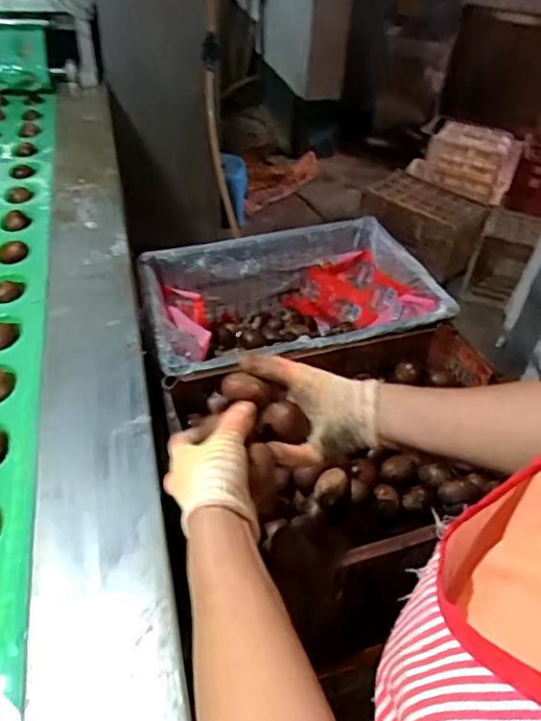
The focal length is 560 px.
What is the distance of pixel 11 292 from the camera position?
791mm

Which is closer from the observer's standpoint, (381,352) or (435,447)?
(435,447)

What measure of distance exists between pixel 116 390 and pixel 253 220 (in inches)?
83.25

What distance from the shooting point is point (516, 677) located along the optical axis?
185 mm

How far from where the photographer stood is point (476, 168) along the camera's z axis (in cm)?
244.8

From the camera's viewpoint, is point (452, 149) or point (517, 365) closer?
point (517, 365)

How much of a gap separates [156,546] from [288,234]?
0.645m

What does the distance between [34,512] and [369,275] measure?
2.379 feet

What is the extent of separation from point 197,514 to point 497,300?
218.2cm

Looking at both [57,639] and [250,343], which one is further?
[250,343]

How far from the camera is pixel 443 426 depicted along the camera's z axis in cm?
47.7

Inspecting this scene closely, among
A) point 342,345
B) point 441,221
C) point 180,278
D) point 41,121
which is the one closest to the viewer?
point 342,345

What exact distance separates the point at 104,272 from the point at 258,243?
0.293 m

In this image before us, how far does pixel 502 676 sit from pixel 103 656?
1.125 ft

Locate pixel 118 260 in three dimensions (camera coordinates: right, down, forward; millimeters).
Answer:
(-223, -147, 824)

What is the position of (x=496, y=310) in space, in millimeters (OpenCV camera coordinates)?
(897, -200, 2236)

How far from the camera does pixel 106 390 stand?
64.6 centimetres

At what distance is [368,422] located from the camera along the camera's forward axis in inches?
19.70

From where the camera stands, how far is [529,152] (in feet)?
6.864

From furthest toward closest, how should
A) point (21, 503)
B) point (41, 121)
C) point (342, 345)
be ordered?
point (41, 121)
point (342, 345)
point (21, 503)

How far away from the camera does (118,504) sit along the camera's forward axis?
0.535 metres

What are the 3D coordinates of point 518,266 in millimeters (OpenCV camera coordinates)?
(1004, -382, 2279)

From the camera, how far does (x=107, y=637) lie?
44.5 cm
